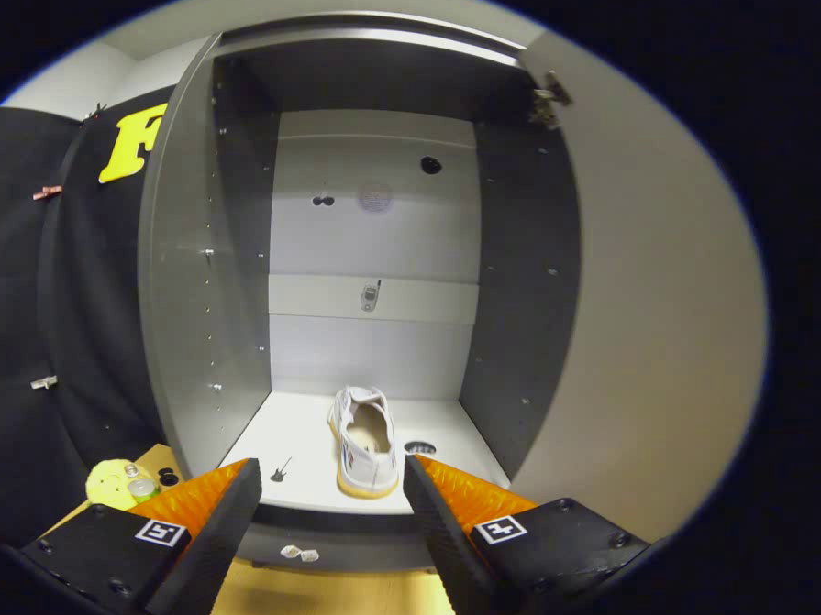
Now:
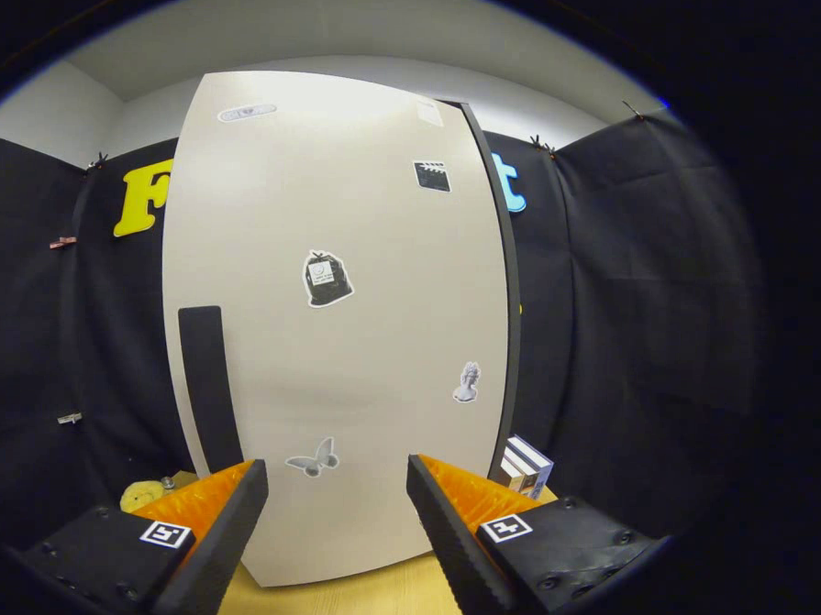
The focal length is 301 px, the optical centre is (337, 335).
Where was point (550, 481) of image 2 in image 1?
hidden
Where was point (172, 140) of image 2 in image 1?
[171, 87]
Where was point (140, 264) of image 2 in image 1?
[123, 210]
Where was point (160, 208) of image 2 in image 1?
[149, 152]
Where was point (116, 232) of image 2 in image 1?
[101, 178]
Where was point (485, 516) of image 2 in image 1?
on the gripper
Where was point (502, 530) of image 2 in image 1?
on the gripper
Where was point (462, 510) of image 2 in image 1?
on the gripper
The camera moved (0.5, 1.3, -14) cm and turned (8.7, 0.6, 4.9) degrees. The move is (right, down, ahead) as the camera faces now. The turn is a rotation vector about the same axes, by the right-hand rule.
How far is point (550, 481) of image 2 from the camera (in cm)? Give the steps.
In image 1: hidden, so can't triangulate
Estimated depth ≈ 85.9 cm
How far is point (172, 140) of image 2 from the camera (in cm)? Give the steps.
In image 1: (171, 87)
Lens distortion: too large to triangulate
Estimated depth ≈ 72.6 cm
